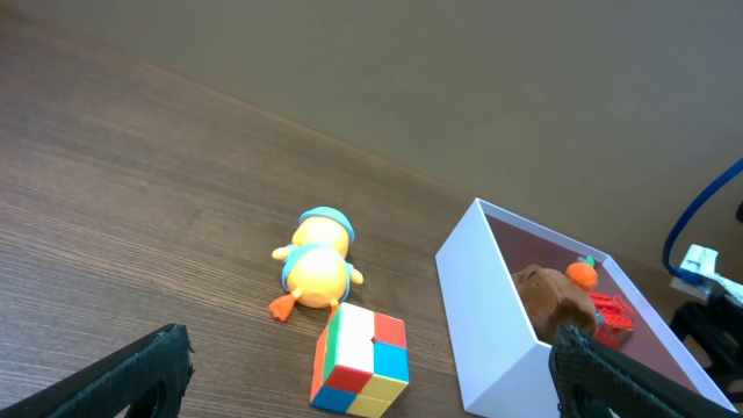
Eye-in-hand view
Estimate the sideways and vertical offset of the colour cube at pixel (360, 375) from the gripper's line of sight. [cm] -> left: 0.7 centimetres, down: 11.7 centimetres
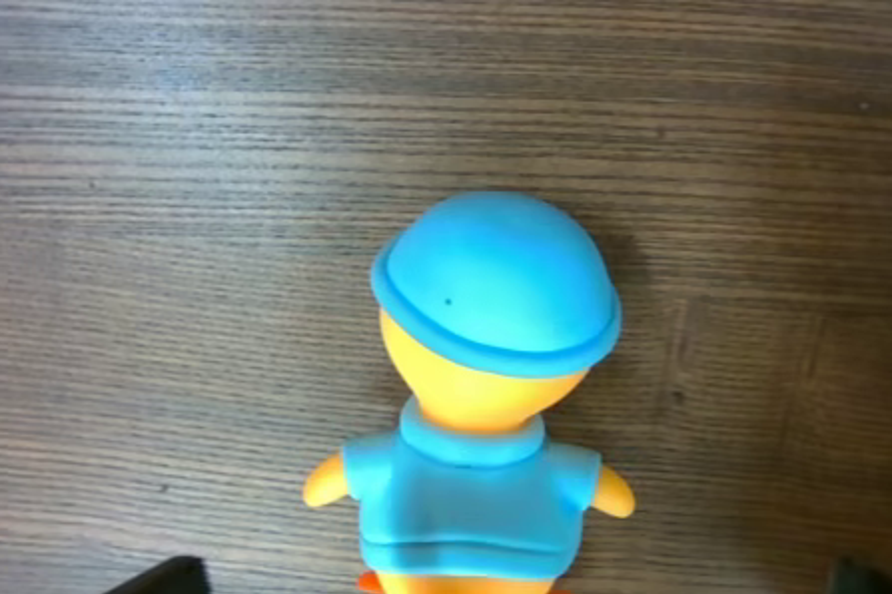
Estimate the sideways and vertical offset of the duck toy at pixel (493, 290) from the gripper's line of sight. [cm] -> left: 0.4 centimetres, up: 3.0 centimetres
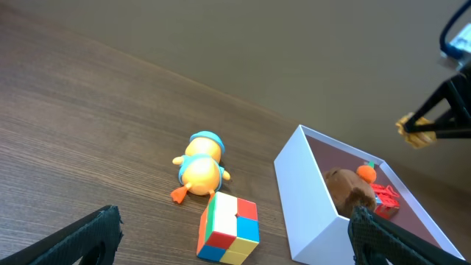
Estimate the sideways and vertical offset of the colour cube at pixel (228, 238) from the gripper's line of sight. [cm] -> left: 0.7 centimetres, down: 11.9 centimetres
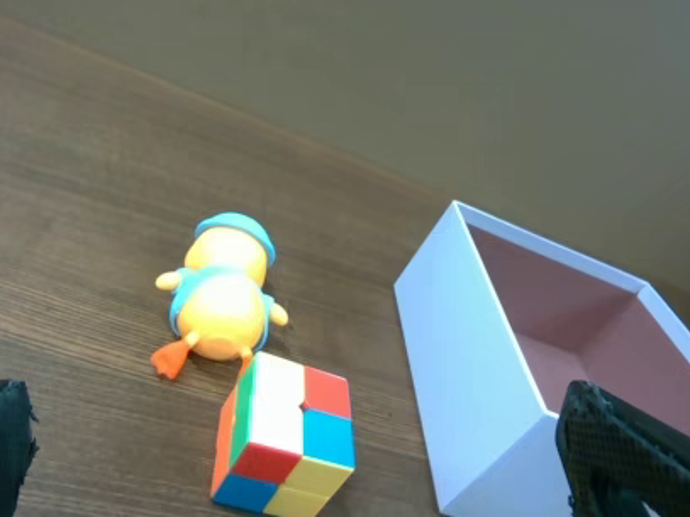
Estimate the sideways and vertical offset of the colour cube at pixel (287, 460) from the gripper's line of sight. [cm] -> left: 0.4 centimetres, down: 12.0 centimetres
